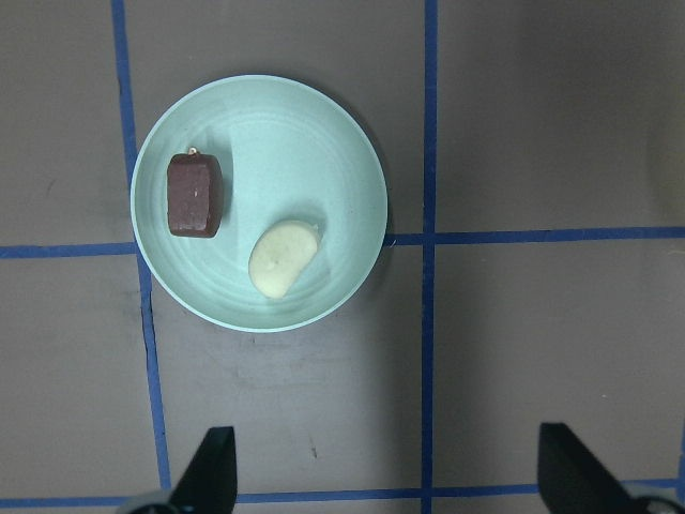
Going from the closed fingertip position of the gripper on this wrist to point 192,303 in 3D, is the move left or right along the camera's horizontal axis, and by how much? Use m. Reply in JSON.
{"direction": "left", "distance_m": 0.138}

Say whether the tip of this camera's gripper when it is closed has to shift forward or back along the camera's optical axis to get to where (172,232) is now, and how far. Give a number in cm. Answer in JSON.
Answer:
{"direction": "forward", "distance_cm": 21.4}

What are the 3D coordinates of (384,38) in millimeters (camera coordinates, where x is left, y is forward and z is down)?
(-30, 388, -171)

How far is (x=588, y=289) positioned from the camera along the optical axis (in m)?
0.426

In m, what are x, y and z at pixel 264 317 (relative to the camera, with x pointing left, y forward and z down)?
(0.068, 0.412, 0.051)

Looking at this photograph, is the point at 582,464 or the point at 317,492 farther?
the point at 317,492

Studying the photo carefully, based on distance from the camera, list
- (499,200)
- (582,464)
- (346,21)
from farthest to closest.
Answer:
(499,200) → (346,21) → (582,464)

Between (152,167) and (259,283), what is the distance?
124 millimetres

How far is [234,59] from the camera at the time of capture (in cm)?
39.0

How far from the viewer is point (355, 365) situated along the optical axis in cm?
43.8

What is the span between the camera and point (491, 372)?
44.0 centimetres

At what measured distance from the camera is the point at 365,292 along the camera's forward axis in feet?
1.396

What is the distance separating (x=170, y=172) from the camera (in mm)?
364

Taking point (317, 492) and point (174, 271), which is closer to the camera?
point (174, 271)

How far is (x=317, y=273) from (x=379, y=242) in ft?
0.204

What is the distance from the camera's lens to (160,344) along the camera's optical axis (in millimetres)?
433

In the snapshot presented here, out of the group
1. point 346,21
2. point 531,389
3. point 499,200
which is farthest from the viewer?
point 531,389

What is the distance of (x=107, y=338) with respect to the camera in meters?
0.432

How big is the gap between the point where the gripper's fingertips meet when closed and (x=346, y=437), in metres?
0.309

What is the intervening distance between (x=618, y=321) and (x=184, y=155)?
1.268 feet

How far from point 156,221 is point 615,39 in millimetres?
393

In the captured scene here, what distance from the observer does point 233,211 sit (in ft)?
1.342

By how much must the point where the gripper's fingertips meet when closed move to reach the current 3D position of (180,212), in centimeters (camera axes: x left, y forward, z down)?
(13.6, 20.7, -9.1)

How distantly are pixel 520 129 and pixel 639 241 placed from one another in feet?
0.464

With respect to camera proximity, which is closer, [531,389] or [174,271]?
[174,271]

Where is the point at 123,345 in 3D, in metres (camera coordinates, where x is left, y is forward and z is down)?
(0.195, 0.433, 0.078)

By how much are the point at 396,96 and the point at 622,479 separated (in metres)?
0.406
